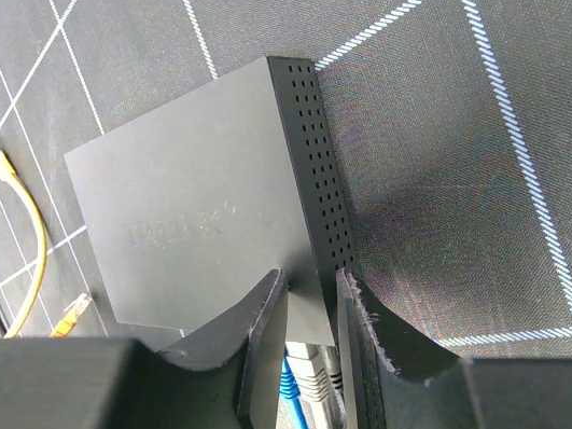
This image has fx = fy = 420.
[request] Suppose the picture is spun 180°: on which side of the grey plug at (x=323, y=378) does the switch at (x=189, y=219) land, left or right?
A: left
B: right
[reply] B
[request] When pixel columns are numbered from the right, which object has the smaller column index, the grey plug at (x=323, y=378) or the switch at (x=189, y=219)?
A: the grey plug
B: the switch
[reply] A
